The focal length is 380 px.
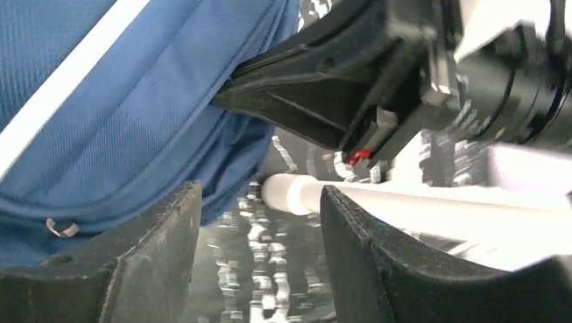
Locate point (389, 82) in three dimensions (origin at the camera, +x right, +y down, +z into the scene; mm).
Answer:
(44, -34, 164)

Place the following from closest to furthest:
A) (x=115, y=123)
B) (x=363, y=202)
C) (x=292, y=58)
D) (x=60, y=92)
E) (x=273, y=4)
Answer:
(x=60, y=92) < (x=115, y=123) < (x=292, y=58) < (x=273, y=4) < (x=363, y=202)

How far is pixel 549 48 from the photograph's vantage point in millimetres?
174

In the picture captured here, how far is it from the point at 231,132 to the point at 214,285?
156 millimetres

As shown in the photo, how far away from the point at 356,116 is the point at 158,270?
131 millimetres

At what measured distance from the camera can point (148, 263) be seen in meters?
0.086

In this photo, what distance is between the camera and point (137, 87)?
0.170m

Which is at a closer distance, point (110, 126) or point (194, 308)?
point (110, 126)

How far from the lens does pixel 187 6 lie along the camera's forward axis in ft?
0.580

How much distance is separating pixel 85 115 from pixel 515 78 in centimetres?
18.7

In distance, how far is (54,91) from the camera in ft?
0.475

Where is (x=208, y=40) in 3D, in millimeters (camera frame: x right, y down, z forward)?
(-40, -62, 190)

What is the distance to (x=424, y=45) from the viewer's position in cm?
14.4

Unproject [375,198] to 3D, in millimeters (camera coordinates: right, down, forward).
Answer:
(63, 26, 271)

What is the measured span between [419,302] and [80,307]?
0.167 ft

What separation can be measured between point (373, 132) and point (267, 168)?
0.189m

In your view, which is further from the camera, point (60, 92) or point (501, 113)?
point (501, 113)

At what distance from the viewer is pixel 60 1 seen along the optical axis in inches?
5.65

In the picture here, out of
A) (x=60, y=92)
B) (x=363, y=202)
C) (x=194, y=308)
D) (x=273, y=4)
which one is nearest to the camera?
(x=60, y=92)

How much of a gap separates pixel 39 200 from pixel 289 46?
13.7 centimetres

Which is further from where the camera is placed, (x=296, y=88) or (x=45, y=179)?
(x=296, y=88)

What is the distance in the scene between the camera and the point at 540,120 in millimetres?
177

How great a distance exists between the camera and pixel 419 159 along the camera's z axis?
20.89 inches
